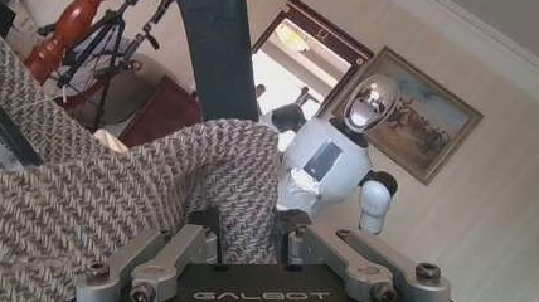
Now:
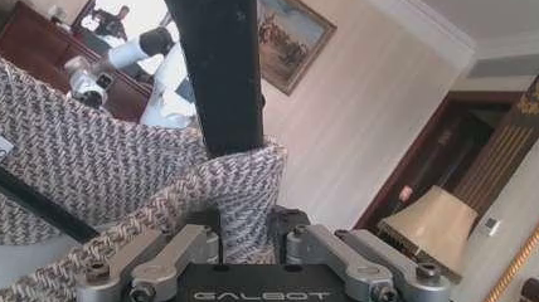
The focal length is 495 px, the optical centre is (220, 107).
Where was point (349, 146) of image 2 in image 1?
[497, 248]
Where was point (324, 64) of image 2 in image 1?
[468, 154]
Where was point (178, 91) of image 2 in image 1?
[305, 167]
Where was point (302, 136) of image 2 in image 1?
[441, 231]
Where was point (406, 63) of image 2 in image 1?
out of view
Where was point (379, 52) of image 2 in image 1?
[535, 145]
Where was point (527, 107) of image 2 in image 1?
out of view
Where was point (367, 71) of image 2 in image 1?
[519, 165]
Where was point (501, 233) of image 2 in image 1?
out of view
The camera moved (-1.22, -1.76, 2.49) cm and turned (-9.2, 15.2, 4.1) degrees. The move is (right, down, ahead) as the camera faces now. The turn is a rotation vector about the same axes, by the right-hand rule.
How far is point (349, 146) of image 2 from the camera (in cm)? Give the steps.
Match in image 1: (497, 248)
Lens distortion: small
With the camera's turn undone = (497, 248) rotated by (9.2, -15.2, -4.1) degrees = (344, 142)
Disparity in x = 344 - 349 = -5 px, too small to triangulate
Estimated depth ~ 366.4 cm
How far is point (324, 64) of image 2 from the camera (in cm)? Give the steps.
Match in image 1: (468, 154)
Lens distortion: small
With the camera's turn undone = (468, 154) rotated by (9.2, -15.2, -4.1) degrees = (320, 61)
Disparity in x = 320 - 324 = -4 px, too small to triangulate
Estimated depth ~ 362.3 cm
